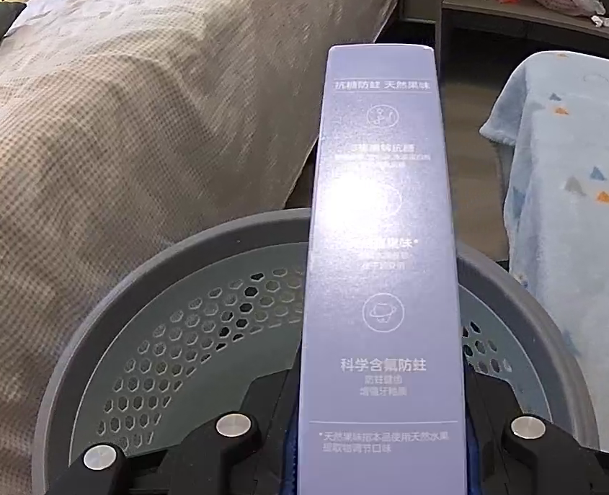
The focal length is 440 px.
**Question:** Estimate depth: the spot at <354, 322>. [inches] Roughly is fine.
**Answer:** It's roughly 3 in from the lens.

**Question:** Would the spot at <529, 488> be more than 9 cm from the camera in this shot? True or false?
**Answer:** false

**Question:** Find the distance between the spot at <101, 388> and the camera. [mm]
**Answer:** That's 226 mm.

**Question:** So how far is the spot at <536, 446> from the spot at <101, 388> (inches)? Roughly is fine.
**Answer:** They're about 9 in apart.

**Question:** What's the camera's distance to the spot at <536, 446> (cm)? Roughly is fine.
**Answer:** About 7 cm from the camera.

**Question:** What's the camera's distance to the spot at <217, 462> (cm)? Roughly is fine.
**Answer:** The depth is 7 cm.

